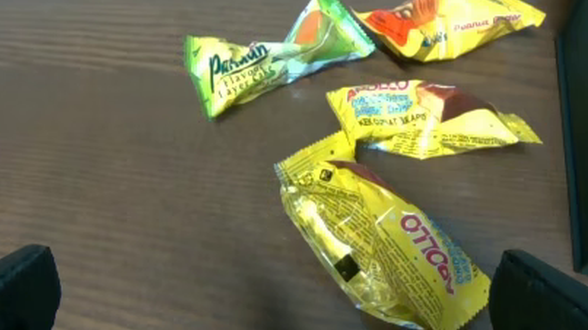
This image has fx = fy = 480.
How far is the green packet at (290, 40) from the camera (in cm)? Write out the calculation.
True size ≈ 11.3 cm
Edges: (193, 80), (351, 16)
Size in pixels = √((351 − 193)² + (80 − 16)²) = 170 px
Distance = focal length × true size / size in pixels = 480 × 11.3 / 170 = 31.9 cm
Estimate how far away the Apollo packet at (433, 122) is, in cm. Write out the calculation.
True size ≈ 4.2 cm
Edges: (430, 83), (437, 156)
Size in pixels = √((437 − 430)² + (156 − 83)²) = 73 px
Distance = focal length × true size / size in pixels = 480 × 4.2 / 73 = 27.6 cm
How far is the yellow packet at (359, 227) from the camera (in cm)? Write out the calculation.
True size ≈ 10.4 cm
Edges: (289, 158), (459, 327)
Size in pixels = √((459 − 289)² + (327 − 158)²) = 240 px
Distance = focal length × true size / size in pixels = 480 × 10.4 / 240 = 20.8 cm
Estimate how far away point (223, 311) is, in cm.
22.0
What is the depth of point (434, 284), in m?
0.197
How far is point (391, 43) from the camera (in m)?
0.309
